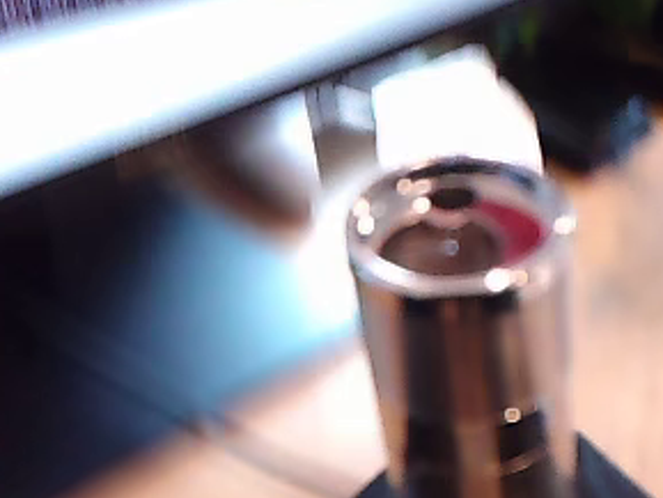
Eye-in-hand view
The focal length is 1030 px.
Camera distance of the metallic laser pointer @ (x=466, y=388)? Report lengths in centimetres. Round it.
7

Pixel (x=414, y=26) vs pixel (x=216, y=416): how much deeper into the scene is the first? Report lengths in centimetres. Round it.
10

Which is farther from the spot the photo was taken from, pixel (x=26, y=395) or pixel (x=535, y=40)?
pixel (x=535, y=40)

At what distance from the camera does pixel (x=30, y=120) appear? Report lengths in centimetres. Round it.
36

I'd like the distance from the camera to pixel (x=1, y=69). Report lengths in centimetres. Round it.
35

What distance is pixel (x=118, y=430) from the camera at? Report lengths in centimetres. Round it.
36

